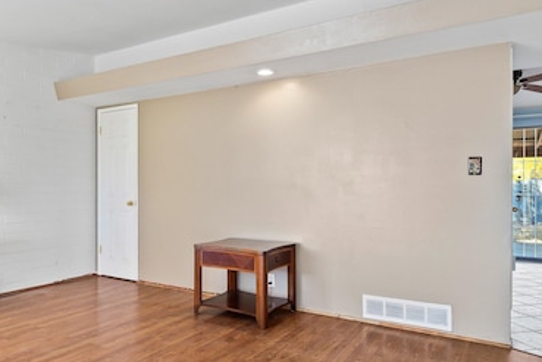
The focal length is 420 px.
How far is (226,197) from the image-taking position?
4.65m

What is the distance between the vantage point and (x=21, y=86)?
15.3ft

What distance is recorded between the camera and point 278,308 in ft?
12.9

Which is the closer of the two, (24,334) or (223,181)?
(24,334)

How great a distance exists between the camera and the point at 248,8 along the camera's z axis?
3754 mm

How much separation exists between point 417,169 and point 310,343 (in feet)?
5.55

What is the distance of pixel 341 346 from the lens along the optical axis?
328 centimetres

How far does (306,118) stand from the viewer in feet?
13.9

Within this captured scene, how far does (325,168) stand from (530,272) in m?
4.43

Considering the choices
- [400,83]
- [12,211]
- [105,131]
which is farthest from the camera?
[105,131]

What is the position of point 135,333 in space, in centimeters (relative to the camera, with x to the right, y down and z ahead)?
(-114, 127, 341)

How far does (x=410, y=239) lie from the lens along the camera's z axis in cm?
373

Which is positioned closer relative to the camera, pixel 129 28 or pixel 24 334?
pixel 24 334

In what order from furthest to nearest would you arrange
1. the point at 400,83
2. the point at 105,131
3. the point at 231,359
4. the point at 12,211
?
the point at 105,131 > the point at 12,211 > the point at 400,83 > the point at 231,359

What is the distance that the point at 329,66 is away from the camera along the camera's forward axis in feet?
12.9

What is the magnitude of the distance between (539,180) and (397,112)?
17.1 ft

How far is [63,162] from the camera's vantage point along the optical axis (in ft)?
16.9

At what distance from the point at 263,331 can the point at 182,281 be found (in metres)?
1.66

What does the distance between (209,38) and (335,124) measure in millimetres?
1499

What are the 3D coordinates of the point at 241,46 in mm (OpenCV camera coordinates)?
(-276, -1189, 3801)

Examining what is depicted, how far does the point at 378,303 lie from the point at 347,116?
5.59 ft

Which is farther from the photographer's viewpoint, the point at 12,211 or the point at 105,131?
the point at 105,131

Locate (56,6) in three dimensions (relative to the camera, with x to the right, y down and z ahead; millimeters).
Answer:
(-1852, -1495, 3537)
